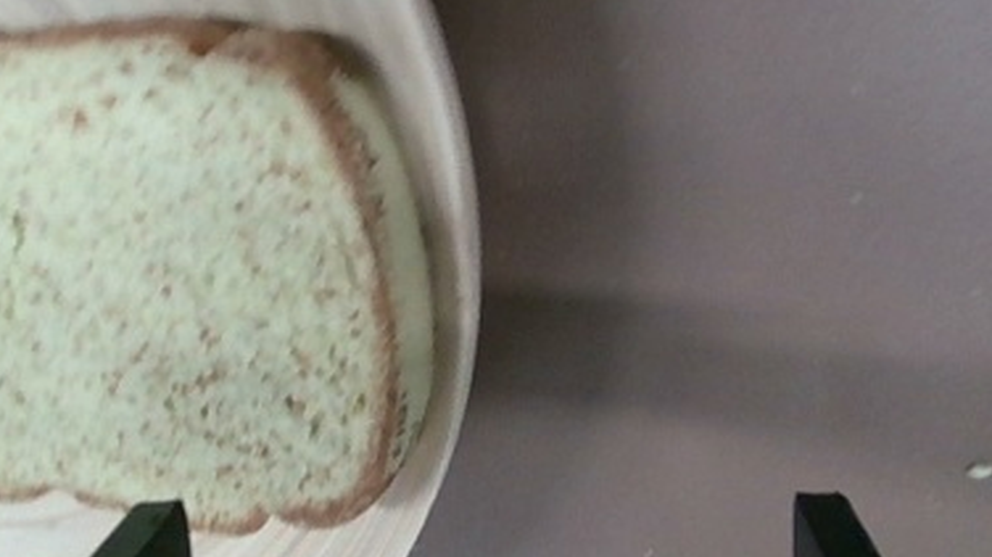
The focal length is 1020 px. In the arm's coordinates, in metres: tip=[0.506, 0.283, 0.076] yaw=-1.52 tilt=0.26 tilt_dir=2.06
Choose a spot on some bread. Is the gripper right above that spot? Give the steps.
Bread: at (133, 262)
Going straight down, the gripper lands at: (588, 327)
Offset right in the image ≈ -0.089 m
Offset up in the image ≈ 0.024 m
Image right, in the arm's axes = (cos(yaw), sin(yaw)) = (cos(-1.52), sin(-1.52)) = (0.051, -0.999)
Image up, in the arm's axes = (-sin(yaw), cos(yaw)) = (0.999, 0.051)
Move = offset right * image right + offset up * image up = -0.089 * (0.051, -0.999) + 0.024 * (0.999, 0.051) = (0.019, 0.090) m
New position = tip + move = (0.506, 0.283) + (0.019, 0.090) = (0.525, 0.373) m
Length of the move = sqrt(0.019^2 + 0.090^2) = 0.092 m
Lined up (within 0.02 m)? 0.092 >= 0.02, so no
